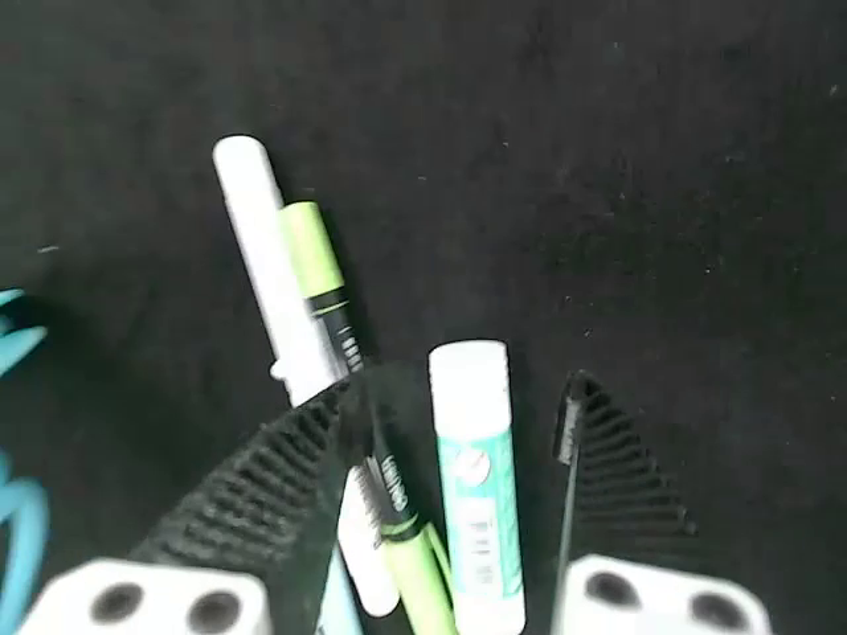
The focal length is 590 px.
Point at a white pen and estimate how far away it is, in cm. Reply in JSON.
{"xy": [271, 285], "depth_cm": 16.2}
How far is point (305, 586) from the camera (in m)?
0.09
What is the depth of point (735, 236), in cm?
16.0
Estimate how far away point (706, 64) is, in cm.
15.6
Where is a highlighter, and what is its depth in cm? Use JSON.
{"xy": [310, 257], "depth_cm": 16.2}
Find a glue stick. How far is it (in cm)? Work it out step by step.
Pixel: (471, 503)
Endpoints: (442, 491), (515, 485)
Apparent size = √((515 - 442)² + (491 - 485)²) = 73 px
Physical size ≈ 1.9 cm
Distance from the camera = focal length × physical size / apparent size = 590 × 1.9 / 73 = 15.4 cm
